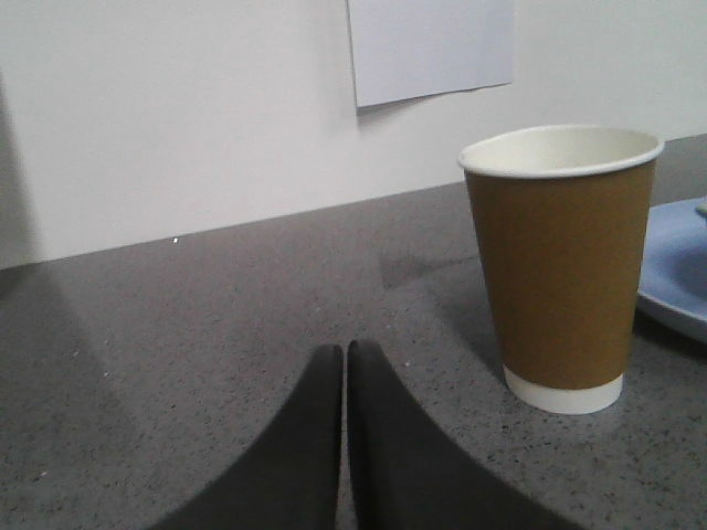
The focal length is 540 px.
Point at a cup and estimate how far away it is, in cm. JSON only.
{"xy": [560, 266], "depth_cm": 23.5}
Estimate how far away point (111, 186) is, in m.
0.632
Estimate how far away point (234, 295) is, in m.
0.448
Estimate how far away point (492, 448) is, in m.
0.250
